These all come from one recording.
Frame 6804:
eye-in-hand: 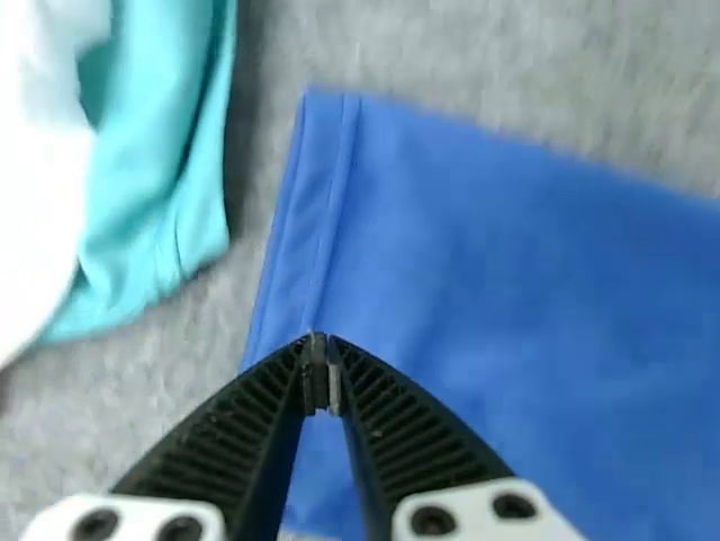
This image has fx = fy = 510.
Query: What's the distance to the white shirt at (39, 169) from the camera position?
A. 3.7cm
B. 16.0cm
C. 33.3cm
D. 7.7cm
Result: B.
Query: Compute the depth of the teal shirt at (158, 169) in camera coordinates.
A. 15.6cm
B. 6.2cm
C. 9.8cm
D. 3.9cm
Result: A.
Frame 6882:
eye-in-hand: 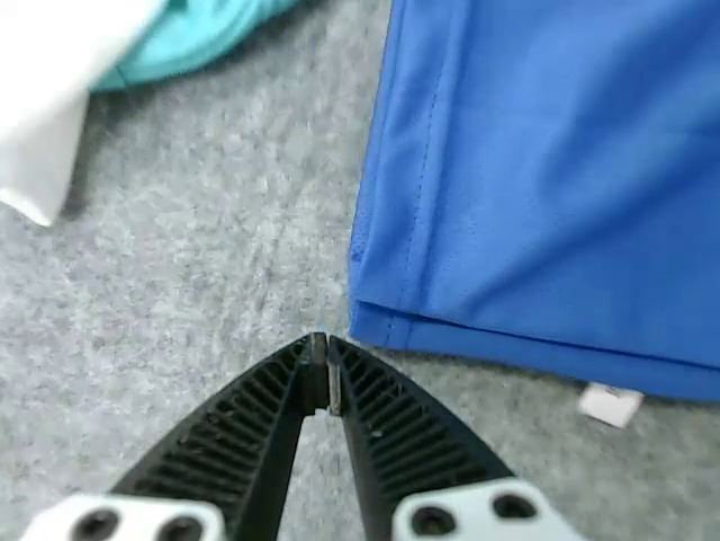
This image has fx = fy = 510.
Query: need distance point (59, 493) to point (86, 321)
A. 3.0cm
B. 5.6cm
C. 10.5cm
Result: B.
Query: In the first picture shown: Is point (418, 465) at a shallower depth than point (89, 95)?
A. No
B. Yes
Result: B.
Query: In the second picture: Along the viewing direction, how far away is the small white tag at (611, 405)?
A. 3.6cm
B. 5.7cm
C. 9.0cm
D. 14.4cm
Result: D.
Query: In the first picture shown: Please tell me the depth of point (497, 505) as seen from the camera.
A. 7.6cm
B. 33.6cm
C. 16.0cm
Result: A.
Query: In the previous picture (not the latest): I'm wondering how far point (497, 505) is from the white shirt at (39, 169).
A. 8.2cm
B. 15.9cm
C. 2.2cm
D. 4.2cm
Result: B.
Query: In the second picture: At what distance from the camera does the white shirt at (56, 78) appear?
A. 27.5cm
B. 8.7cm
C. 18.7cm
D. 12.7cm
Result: D.
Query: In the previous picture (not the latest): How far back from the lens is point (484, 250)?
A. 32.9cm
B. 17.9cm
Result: B.
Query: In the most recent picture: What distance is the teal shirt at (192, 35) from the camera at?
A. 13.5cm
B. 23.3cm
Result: A.
